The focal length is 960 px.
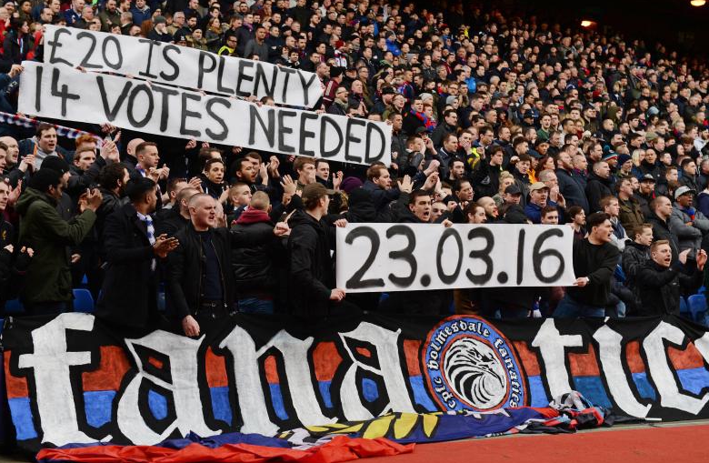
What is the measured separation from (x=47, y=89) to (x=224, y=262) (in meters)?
3.78

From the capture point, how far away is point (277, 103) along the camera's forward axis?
40.4ft

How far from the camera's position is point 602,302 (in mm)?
9589

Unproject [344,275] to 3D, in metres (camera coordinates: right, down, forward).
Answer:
(-0.08, 0.37, 8.14)

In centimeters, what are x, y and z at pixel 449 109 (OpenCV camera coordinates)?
(146, -187, 1470)

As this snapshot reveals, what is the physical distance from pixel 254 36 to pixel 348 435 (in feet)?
33.4

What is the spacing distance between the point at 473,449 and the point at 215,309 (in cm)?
230

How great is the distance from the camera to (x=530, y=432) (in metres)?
8.20

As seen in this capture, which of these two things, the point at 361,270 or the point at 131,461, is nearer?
the point at 131,461

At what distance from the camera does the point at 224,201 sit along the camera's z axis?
366 inches

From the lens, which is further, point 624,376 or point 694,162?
point 694,162

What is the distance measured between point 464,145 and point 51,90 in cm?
595

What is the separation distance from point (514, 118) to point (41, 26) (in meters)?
8.91

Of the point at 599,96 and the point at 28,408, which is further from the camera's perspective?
the point at 599,96

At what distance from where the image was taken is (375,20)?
20.2m

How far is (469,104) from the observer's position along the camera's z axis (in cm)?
1717

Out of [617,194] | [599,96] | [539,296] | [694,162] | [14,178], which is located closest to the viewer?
[14,178]

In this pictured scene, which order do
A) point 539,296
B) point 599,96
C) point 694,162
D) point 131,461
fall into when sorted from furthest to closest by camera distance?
point 599,96 > point 694,162 > point 539,296 > point 131,461

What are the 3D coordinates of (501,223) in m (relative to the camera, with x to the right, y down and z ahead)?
(1.43, -0.08, 9.37)

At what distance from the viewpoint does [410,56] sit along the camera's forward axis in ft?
59.6

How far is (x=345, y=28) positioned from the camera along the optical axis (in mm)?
19068

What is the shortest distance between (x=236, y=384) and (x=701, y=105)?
61.3 ft

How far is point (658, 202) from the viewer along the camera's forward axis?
1252 cm
